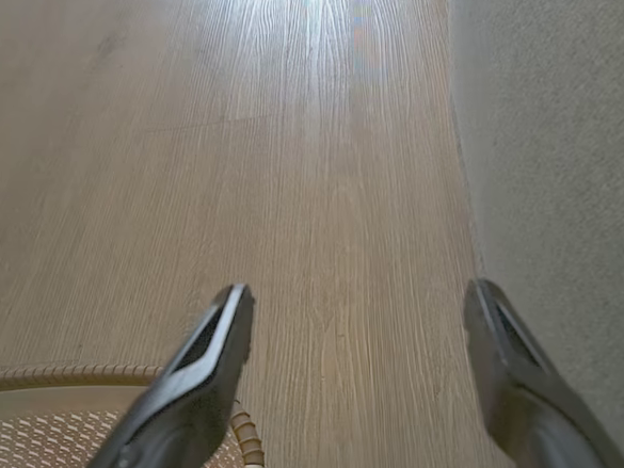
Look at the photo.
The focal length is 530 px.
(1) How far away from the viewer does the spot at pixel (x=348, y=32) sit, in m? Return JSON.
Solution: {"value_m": 0.720}
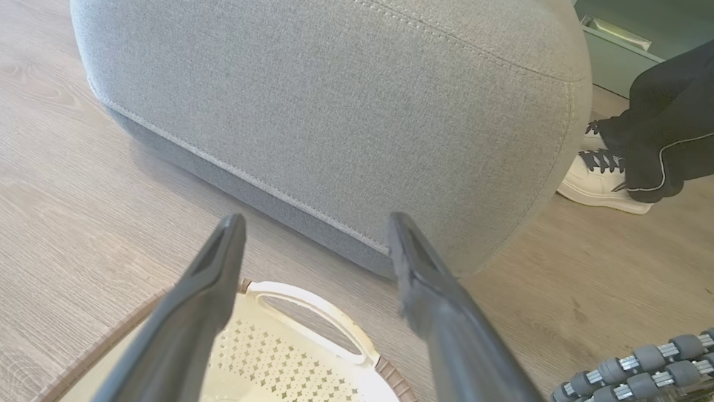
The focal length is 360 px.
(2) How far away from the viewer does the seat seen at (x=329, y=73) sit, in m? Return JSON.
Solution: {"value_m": 0.307}
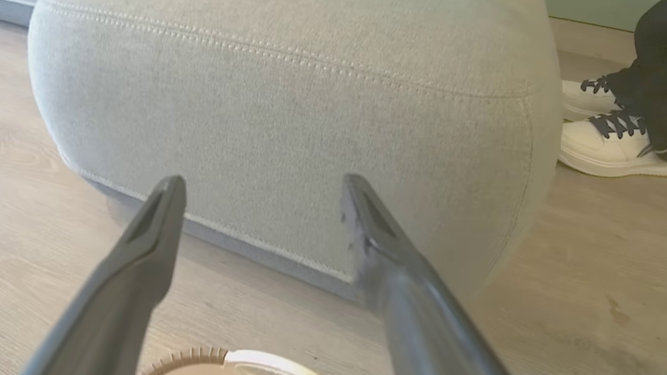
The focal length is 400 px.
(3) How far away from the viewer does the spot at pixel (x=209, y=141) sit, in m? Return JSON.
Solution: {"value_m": 0.369}
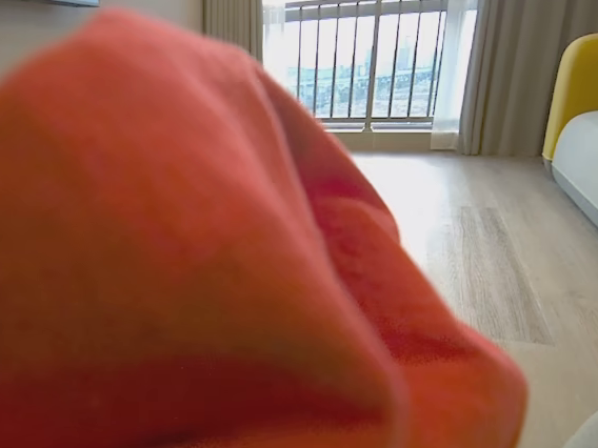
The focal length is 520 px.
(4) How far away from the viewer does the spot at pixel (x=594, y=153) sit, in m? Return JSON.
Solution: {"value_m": 2.073}
